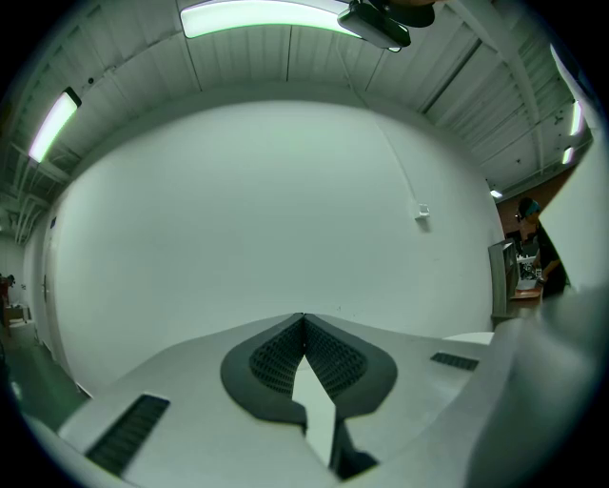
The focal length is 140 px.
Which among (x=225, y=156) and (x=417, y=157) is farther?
(x=417, y=157)

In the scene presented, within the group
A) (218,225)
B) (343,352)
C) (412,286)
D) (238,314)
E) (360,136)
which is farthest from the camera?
(360,136)

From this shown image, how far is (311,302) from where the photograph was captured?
1.574ft

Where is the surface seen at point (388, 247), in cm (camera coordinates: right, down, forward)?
(35.8, 1.5, 56.4)

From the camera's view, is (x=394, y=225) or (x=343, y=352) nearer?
(x=343, y=352)

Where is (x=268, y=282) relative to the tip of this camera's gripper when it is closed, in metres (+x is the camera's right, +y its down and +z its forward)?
(-0.132, 0.080, 0.365)

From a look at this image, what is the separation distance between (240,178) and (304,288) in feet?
1.669

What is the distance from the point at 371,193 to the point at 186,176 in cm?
86.1

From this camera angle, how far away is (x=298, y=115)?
669 mm

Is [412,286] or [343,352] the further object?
[412,286]

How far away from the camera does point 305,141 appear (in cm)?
62.6

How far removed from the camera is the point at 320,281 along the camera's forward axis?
0.499 metres

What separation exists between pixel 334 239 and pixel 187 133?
0.993 metres

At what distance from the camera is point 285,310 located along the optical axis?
0.463 meters

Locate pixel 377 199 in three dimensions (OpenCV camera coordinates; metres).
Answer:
(0.332, -0.203, 0.606)

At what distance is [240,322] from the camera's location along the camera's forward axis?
1.418 ft

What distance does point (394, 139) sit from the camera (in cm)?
74.3

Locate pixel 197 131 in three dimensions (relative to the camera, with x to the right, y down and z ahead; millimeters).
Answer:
(-607, -637, 572)

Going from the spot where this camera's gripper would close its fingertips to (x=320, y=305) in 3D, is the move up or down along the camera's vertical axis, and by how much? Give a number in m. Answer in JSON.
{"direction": "down", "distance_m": 0.164}

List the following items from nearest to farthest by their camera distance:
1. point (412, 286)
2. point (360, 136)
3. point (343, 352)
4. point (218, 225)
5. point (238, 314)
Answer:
1. point (343, 352)
2. point (238, 314)
3. point (218, 225)
4. point (412, 286)
5. point (360, 136)

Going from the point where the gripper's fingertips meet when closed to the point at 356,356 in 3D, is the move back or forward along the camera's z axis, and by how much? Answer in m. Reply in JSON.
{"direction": "back", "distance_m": 0.050}

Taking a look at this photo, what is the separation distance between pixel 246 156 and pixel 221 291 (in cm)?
57.4

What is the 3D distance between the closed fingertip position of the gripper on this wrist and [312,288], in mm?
395

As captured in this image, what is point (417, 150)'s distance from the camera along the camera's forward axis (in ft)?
2.516

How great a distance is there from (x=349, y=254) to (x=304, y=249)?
17.3 centimetres

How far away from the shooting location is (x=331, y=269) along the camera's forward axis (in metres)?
0.513

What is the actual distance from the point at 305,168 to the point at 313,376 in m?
0.809
